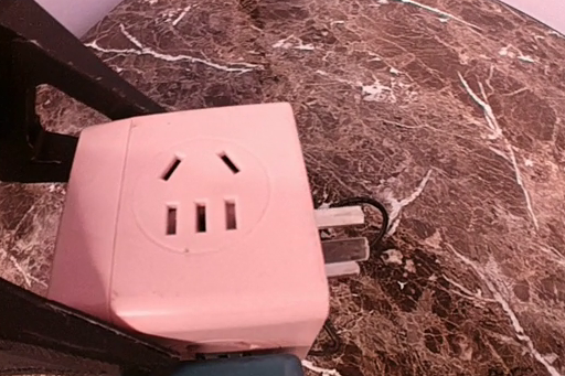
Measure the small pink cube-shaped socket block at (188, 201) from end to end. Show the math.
Actual size ≈ 6.0 cm
Edges: (188, 111), (188, 356)
Size in the image = 356 − 111 = 245 px
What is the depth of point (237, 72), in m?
0.37
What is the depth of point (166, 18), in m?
0.44
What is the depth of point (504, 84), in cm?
30.4
